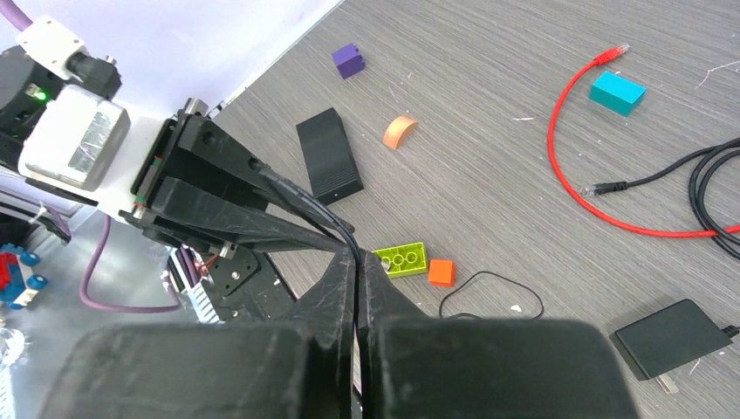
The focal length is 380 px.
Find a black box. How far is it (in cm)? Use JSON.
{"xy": [335, 181], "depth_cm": 51.3}
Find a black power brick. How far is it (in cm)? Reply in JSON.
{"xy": [676, 335], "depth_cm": 32.0}
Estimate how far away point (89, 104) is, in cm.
16.5
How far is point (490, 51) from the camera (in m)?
0.540
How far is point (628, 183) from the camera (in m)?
0.403
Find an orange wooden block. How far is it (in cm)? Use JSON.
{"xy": [404, 122], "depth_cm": 52.4}
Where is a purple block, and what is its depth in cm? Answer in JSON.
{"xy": [347, 58], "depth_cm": 58.8}
